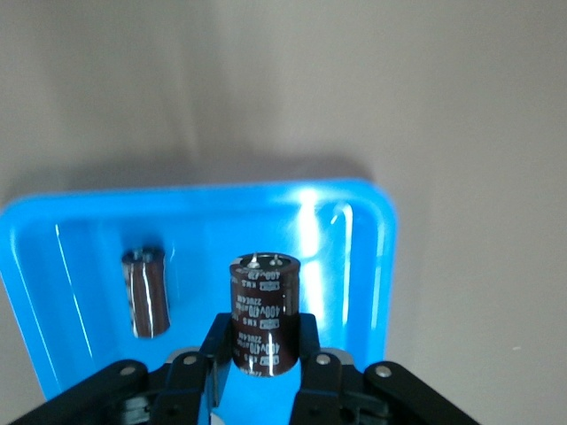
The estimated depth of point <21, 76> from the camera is 8.2 inches.
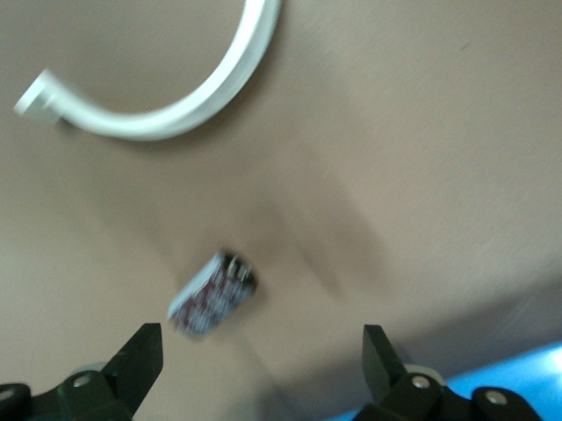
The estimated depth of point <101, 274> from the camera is 9.1 inches.
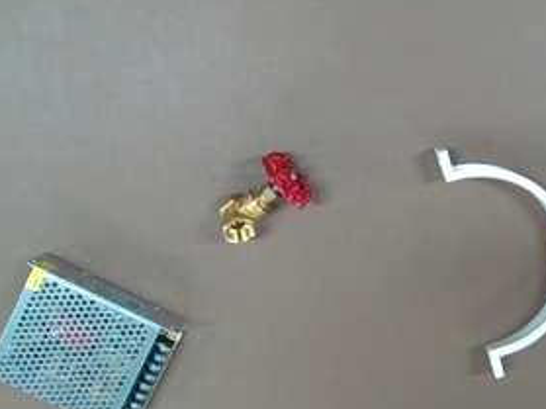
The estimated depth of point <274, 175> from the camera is 23.0 inches.
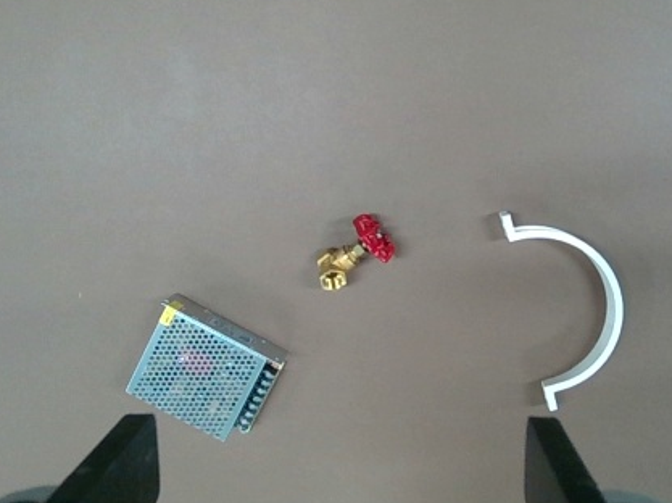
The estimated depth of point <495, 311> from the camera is 24.1 inches.
